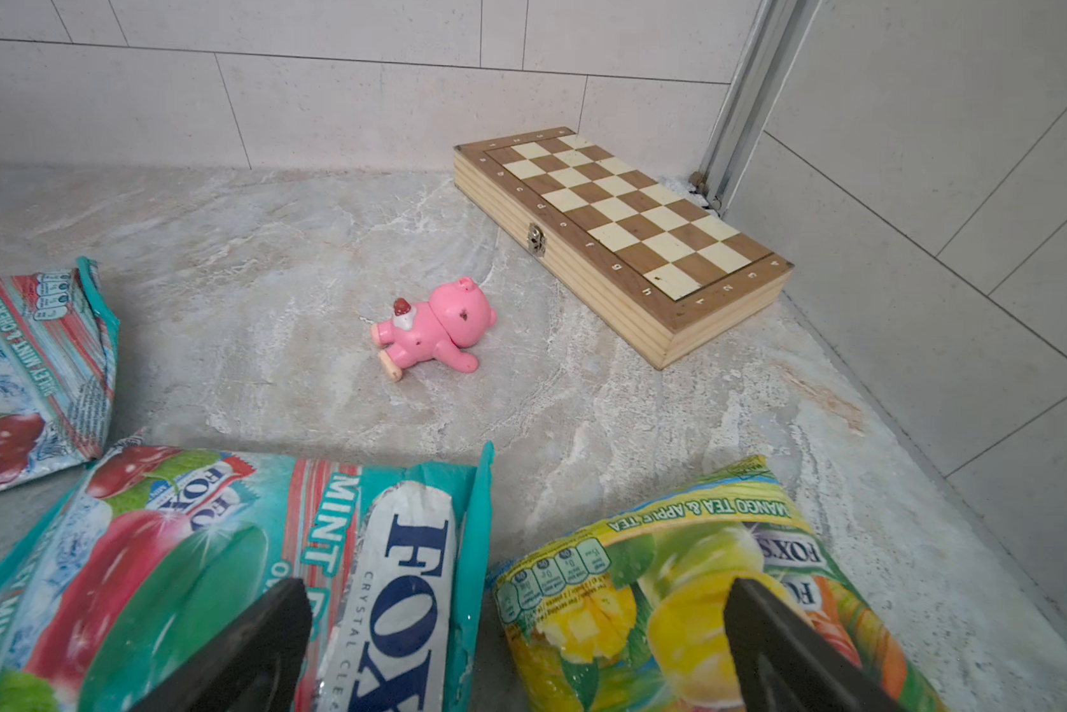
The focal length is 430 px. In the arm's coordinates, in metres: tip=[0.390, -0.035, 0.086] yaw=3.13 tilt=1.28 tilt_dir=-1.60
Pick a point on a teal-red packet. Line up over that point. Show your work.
Teal-red packet: pixel (188, 577)
Where the gripper would land: (490, 692)
Offset right in the image: about -0.091 m
Offset up in the image: about 0.018 m
Image right, in the arm's axes = (cos(yaw), sin(yaw)) = (cos(3.13), sin(3.13)) = (-1.000, 0.012)
Image up, in the arm's axes = (-sin(yaw), cos(yaw)) = (-0.012, -1.000)
Move = offset right * image right + offset up * image up = -0.091 * (-1.000, 0.012) + 0.018 * (-0.012, -1.000) = (0.091, -0.019) m
Target = tip + move = (0.390, -0.035) + (0.091, -0.019) = (0.481, -0.054) m
Distance to move = sqrt(0.091^2 + (-0.019)^2) = 0.093 m
Lined up before moving (within 0.02 m)? 0.093 >= 0.02, so no
